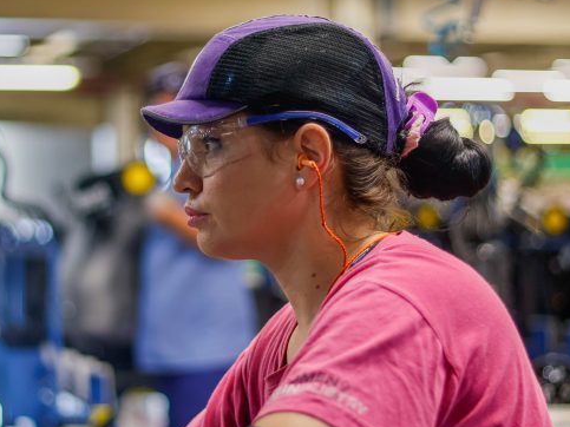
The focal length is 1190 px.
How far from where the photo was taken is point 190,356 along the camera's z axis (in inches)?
183

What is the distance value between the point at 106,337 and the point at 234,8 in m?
7.34

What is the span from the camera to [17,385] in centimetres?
607

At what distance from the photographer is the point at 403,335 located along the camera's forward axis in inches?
45.8

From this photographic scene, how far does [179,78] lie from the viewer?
457 centimetres

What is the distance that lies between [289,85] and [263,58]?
42mm

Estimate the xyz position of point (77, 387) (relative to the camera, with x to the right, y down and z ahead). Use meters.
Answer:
(-1.03, 0.86, 5.83)

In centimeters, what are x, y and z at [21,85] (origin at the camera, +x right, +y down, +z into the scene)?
(-373, -182, 1669)

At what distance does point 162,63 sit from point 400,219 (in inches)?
575

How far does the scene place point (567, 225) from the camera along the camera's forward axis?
7.81 metres

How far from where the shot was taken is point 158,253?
15.8 feet

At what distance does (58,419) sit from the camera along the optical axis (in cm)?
598

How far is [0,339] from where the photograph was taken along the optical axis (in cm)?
612

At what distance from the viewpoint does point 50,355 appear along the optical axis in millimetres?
6294

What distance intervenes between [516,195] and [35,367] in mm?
3678

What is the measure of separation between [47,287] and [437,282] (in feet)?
16.5

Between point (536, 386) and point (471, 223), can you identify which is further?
point (471, 223)

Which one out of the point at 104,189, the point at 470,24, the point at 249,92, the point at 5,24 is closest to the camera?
the point at 249,92

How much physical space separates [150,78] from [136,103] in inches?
468

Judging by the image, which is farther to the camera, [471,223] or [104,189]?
[471,223]

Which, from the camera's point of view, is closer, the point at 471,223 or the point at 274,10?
the point at 471,223

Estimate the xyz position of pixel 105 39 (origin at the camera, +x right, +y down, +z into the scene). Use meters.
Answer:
(-2.25, -2.18, 14.85)

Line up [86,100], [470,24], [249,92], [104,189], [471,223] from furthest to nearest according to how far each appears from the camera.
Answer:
[86,100], [471,223], [104,189], [470,24], [249,92]
